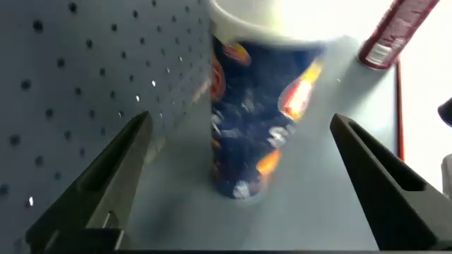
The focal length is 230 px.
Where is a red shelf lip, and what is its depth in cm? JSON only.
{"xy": [400, 149], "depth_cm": 30.8}
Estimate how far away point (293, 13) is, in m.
0.102
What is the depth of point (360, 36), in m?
0.486
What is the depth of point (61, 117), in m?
0.168
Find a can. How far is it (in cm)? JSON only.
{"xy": [407, 13], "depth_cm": 34.7}
